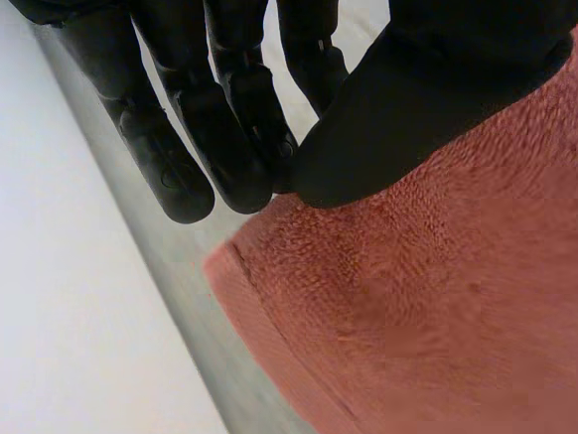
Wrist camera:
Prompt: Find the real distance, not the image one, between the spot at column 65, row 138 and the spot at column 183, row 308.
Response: 0.397 m

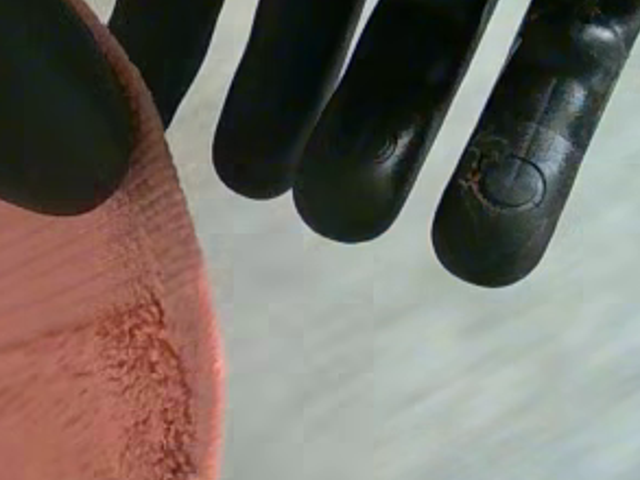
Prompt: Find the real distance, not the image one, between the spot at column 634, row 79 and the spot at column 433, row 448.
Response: 0.320 m

